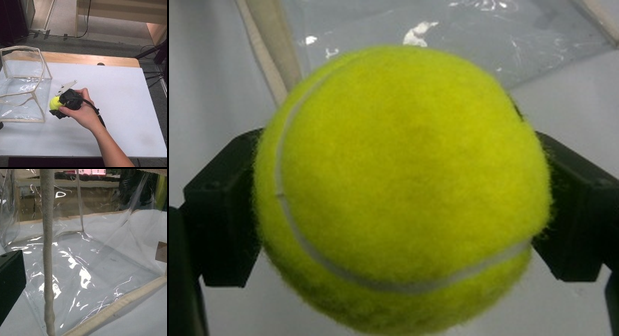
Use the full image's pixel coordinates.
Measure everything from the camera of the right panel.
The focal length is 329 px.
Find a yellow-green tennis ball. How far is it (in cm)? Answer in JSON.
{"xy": [400, 184], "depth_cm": 6.5}
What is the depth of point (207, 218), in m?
0.073
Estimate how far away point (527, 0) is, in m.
0.260
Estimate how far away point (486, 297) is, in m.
0.066
